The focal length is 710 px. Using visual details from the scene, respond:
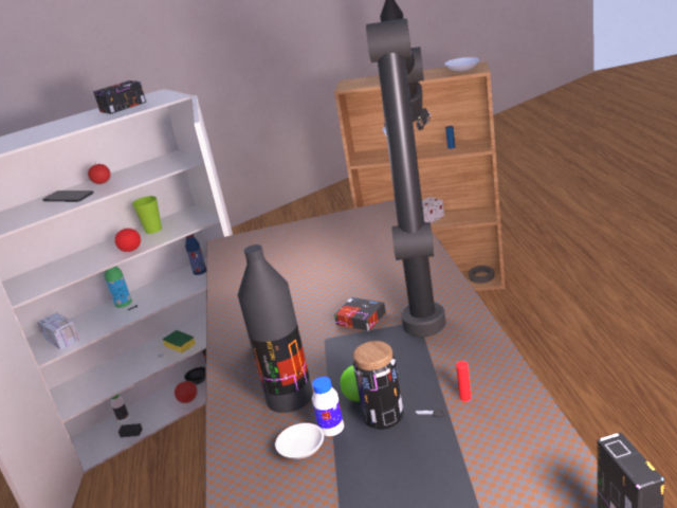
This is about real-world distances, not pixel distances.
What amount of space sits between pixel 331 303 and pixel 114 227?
116.7 cm

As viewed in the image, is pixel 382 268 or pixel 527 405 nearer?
pixel 527 405

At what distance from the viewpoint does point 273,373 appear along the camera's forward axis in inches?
48.87

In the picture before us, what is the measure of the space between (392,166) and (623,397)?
4.616 feet

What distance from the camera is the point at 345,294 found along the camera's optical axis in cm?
162.4

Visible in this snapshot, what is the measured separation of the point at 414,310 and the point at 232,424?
414 mm

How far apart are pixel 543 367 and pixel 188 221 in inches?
53.04

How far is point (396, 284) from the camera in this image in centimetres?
162.8

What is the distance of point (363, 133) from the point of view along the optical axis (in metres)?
2.92

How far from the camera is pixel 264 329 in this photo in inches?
47.27

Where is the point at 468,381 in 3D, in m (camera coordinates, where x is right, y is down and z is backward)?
(0.222, 0.219, -1.202)

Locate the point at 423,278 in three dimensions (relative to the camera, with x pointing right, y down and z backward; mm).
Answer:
(166, 49, -1373)

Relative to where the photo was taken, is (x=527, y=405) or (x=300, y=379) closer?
(x=527, y=405)

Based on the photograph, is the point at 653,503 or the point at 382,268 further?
the point at 382,268

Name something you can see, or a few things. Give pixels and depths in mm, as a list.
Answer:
- bottle (327, 406): 1173 mm
- box (360, 313): 1483 mm
- cylinder (463, 381): 1199 mm
- jar (378, 384): 1142 mm

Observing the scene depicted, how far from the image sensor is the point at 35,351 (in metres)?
2.30

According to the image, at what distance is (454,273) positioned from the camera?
1626mm

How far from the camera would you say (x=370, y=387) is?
3.762ft
